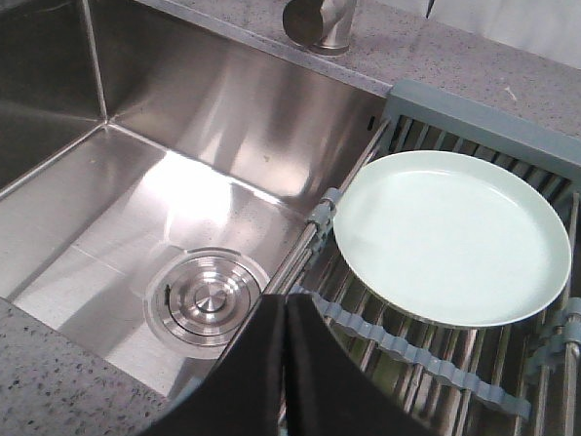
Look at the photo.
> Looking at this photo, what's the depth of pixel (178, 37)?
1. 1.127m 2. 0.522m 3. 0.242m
2
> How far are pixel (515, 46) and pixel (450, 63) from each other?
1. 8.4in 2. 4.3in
2
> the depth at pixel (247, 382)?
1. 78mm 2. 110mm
1
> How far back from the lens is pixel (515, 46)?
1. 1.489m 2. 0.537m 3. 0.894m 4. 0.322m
2
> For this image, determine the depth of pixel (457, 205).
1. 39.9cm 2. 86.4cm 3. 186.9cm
1
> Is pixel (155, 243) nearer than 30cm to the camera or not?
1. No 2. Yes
1
